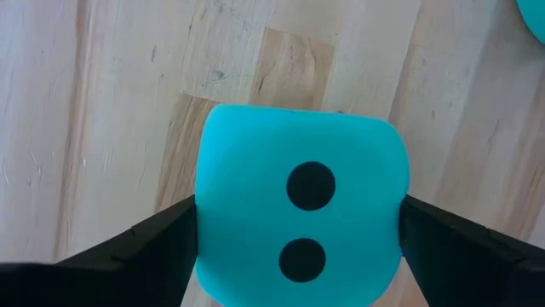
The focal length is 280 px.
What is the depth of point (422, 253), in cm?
8.7
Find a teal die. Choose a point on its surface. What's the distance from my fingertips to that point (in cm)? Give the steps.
Where the fingertips would meet: at (300, 204), depth: about 11.0 cm
Teal die: at (301, 186), depth: about 9.4 cm
Ahead = object depth - fingertip depth = 9.4 - 11.0 = -1.6 cm
Right of the fingertips: about -0.1 cm
Down from the fingertips: about -0.9 cm
Distance = sqrt(ahead^2 + right^2 + down^2) = sqrt((-1.6)^2 + (-0.1)^2 + (-0.9)^2) = 1.8 cm
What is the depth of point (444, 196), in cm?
18.0
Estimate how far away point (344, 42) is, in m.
0.160
